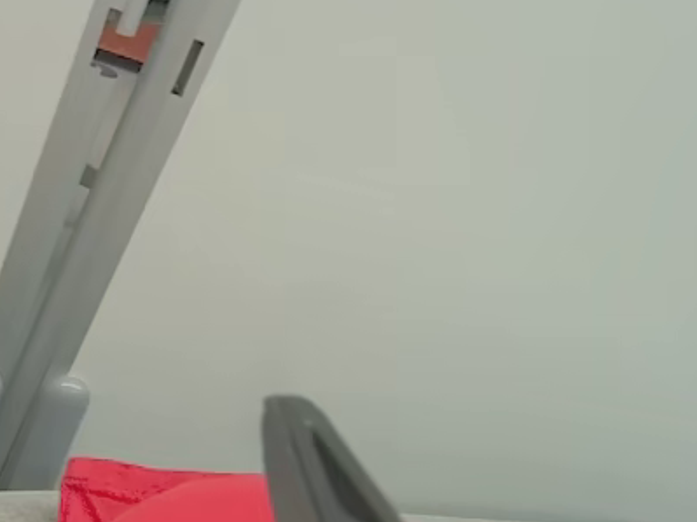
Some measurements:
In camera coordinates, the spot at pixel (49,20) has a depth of 18.9 inches.
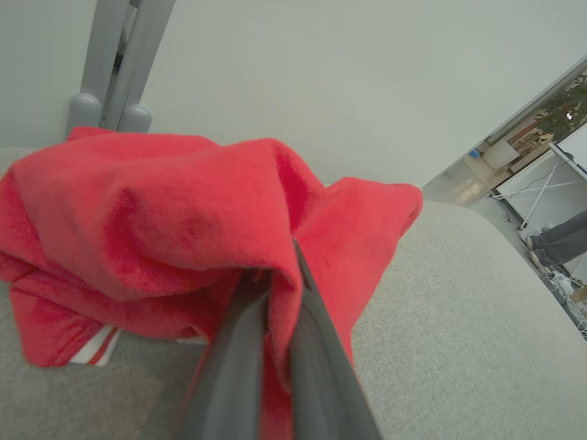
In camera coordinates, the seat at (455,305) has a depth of 13.8 inches.
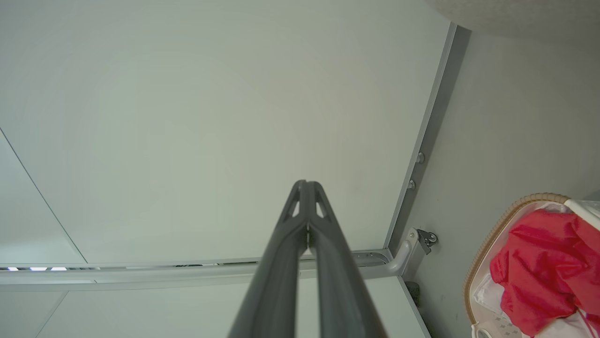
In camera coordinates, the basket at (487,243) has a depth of 14.9 inches.
